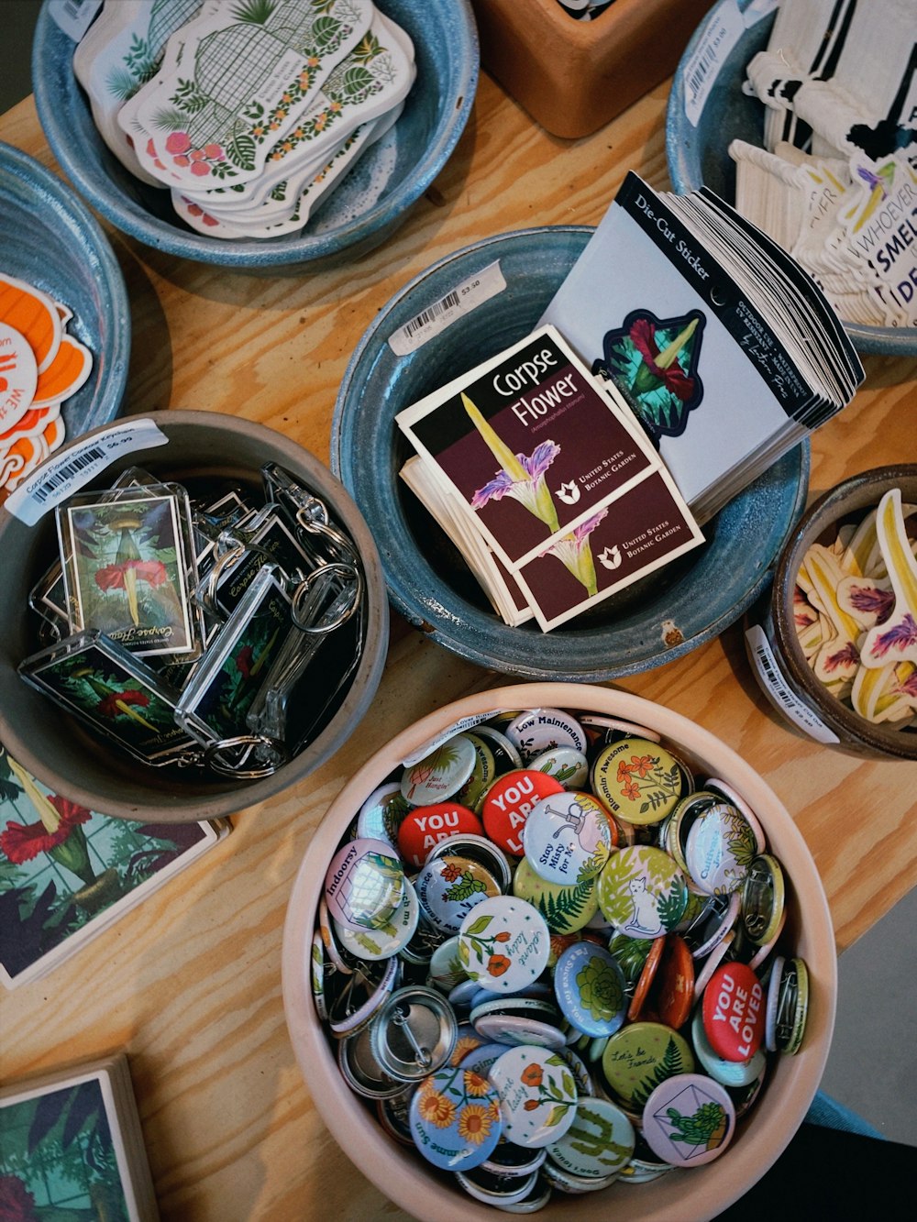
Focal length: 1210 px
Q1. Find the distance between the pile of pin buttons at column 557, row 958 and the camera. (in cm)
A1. 47.0 cm.

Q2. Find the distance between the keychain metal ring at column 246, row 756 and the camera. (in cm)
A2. 44.9 cm.

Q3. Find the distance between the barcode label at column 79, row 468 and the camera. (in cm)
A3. 42.4 cm.

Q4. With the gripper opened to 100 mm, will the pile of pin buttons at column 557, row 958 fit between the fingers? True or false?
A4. False.

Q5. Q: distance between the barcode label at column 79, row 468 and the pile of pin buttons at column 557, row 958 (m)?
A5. 0.257 m.

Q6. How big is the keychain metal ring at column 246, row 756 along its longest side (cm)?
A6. 3.1 cm.

